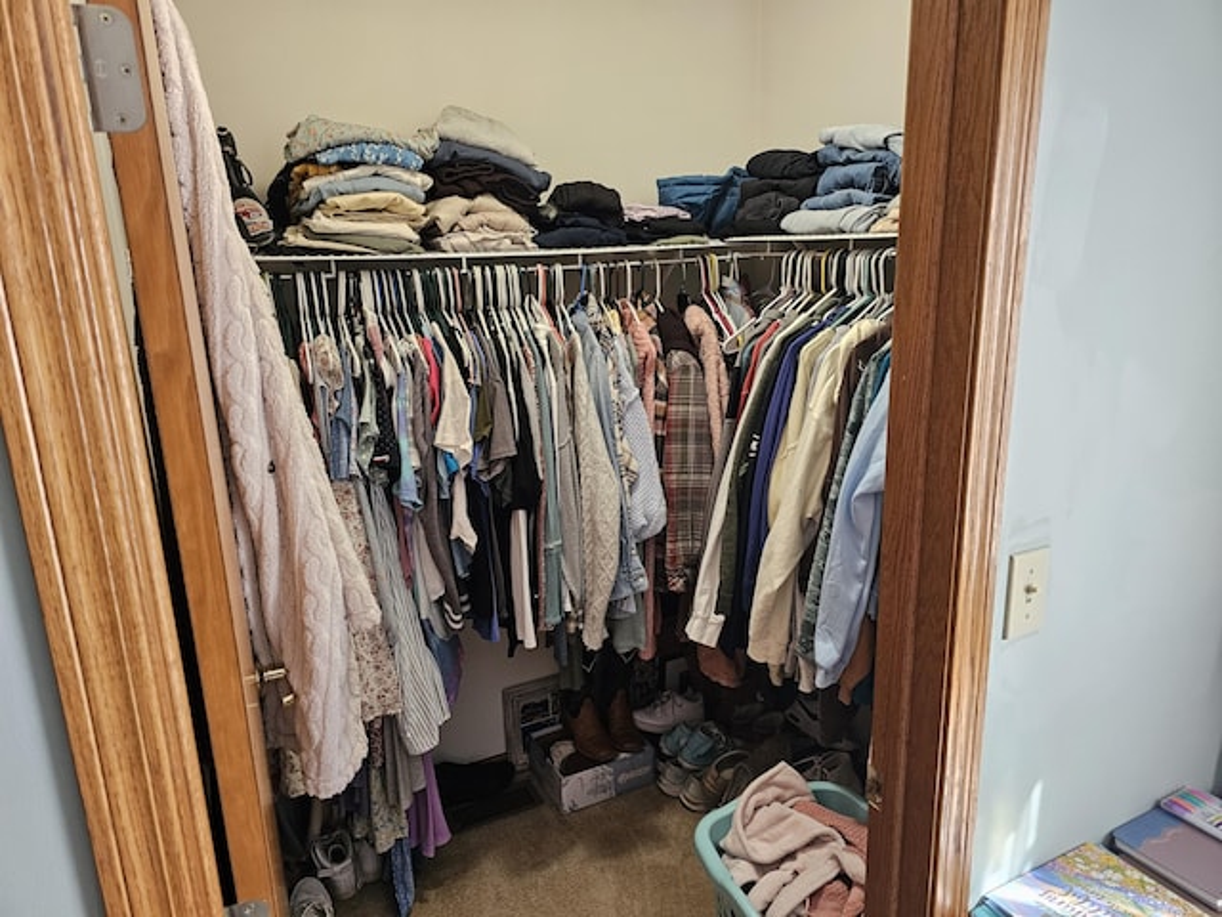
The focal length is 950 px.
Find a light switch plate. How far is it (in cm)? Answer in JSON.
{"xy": [1026, 593], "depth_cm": 120.2}
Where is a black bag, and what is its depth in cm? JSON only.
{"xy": [245, 195], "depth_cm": 193.0}
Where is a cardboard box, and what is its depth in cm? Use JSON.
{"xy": [585, 778], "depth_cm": 245.0}
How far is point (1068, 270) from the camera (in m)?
1.137
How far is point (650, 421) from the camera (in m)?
2.200
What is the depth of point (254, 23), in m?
2.112
